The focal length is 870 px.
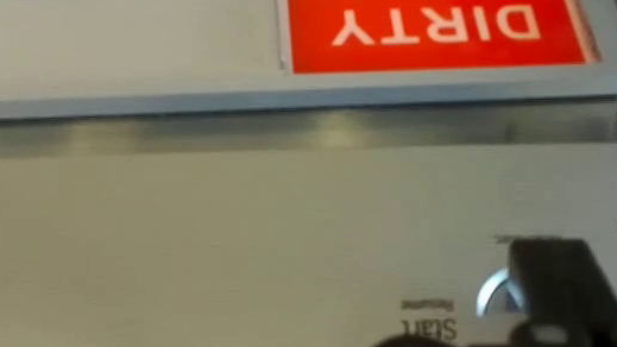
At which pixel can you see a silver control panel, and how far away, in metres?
(96, 281), 0.180 metres

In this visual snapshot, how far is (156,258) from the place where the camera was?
18.2 centimetres

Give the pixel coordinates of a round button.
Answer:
(493,291)

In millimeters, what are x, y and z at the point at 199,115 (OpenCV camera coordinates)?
(-25, -13, 210)

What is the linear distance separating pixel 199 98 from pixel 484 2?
3.17 inches

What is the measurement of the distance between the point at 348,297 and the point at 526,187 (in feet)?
0.154

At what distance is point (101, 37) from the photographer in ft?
0.718

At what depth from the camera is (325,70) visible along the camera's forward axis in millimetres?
214

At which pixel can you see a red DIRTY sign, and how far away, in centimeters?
[440,26], 22.5 centimeters

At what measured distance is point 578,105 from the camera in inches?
8.46

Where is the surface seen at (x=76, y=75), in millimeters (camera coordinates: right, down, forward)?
(-54, -23, 211)

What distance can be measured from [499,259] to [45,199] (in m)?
0.097

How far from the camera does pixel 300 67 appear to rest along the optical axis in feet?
0.705

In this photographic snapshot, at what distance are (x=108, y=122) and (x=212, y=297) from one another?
0.180 feet

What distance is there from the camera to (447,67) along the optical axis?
21.6 cm

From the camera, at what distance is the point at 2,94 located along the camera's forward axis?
0.206 metres

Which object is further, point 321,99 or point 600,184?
point 321,99

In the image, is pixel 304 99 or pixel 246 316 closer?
pixel 246 316

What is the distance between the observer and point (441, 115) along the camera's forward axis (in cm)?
21.0
